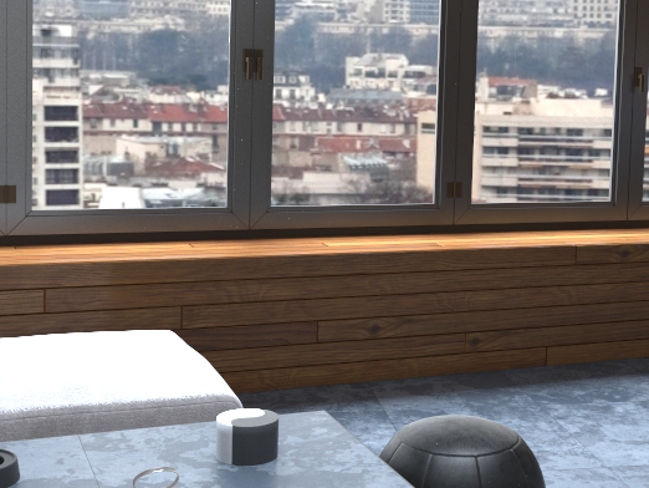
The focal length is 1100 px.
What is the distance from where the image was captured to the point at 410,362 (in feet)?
15.0

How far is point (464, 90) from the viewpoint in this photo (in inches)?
196

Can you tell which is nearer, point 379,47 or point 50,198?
point 50,198

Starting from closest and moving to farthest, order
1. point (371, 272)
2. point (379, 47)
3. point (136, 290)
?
point (136, 290) → point (371, 272) → point (379, 47)

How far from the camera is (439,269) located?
4.56 meters

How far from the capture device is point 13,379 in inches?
111

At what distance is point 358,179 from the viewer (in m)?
4.90

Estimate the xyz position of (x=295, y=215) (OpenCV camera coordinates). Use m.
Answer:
(-0.12, -0.12, 4.80)

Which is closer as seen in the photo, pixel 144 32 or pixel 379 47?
pixel 144 32

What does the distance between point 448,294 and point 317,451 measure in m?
2.29

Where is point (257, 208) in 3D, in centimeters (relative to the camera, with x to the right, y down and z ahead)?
(-28, -15, 474)

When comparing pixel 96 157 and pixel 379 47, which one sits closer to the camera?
pixel 96 157

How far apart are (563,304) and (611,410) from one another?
0.73 meters

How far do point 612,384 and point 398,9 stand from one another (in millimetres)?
1866

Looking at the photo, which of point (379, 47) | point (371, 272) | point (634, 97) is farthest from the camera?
point (634, 97)

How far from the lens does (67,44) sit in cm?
442

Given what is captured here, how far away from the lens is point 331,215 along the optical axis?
486 centimetres

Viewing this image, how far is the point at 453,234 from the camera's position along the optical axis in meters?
5.01

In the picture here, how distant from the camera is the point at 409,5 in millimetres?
4851

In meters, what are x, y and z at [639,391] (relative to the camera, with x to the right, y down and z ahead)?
(1.27, 0.60, 4.41)

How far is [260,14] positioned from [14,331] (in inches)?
63.3

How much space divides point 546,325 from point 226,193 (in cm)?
149

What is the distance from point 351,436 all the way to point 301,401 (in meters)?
1.80
